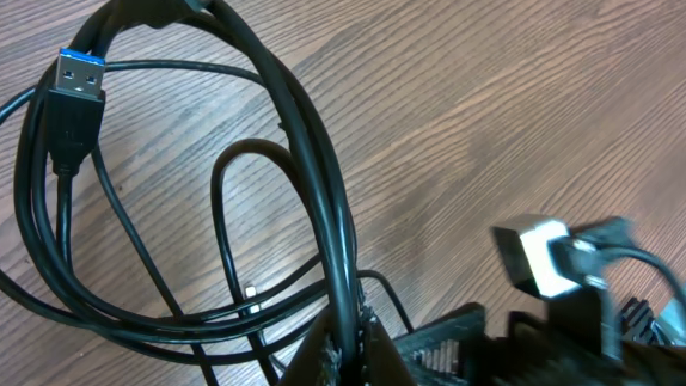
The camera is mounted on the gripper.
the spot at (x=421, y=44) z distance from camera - 41 centimetres
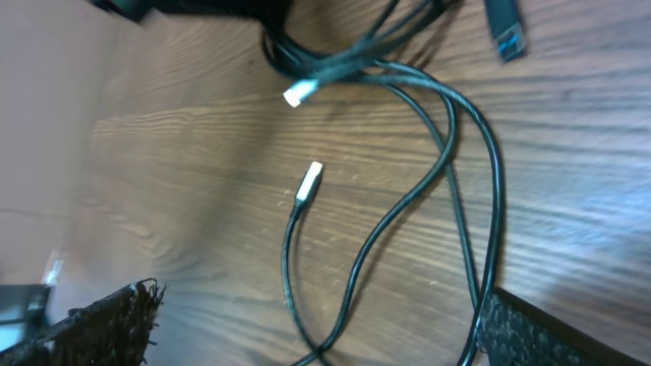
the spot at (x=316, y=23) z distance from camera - 27 centimetres
